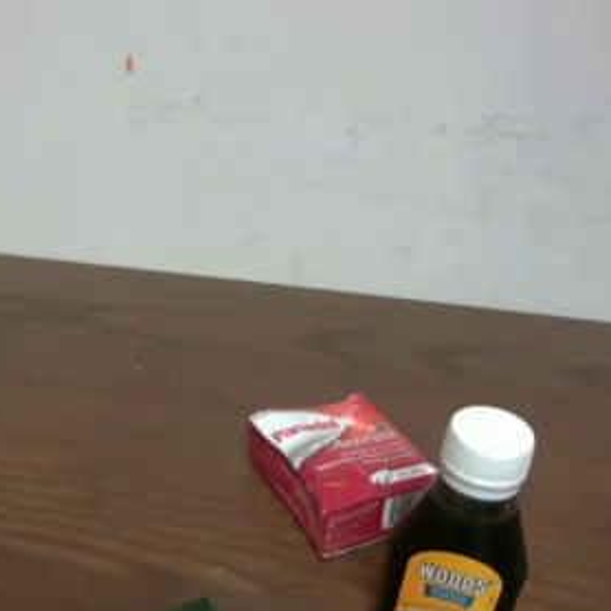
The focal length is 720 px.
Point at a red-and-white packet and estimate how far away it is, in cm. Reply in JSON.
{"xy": [337, 460], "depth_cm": 35.1}
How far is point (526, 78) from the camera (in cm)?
50.7
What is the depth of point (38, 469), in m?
0.39
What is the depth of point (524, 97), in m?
0.51
